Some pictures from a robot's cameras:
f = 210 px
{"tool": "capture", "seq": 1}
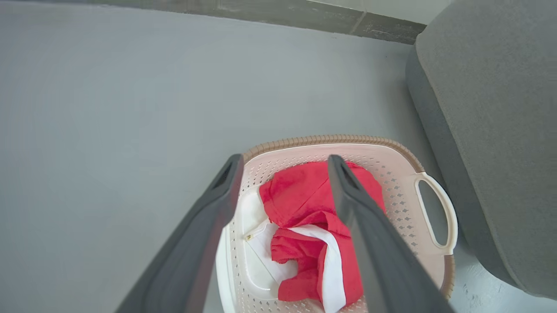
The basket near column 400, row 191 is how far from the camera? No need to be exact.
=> 314 millimeters
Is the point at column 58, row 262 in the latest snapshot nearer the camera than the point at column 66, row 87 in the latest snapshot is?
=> Yes
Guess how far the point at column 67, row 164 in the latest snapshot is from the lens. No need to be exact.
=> 295 millimeters
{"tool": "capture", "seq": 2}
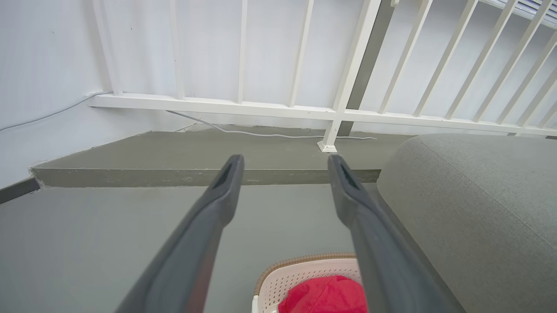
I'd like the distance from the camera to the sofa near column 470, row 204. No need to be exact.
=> 427 millimeters
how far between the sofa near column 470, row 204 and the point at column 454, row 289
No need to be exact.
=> 190 millimeters
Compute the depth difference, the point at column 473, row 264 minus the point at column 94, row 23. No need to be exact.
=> -148 millimeters
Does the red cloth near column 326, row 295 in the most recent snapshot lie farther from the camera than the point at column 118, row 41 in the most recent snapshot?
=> No
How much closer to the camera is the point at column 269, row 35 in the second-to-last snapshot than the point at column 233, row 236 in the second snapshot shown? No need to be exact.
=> 107 millimeters
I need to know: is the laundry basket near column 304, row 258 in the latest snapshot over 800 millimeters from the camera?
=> No
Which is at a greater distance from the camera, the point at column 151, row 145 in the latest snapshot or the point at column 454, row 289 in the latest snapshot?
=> The point at column 151, row 145 in the latest snapshot
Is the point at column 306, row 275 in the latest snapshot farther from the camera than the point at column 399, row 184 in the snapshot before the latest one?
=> Yes
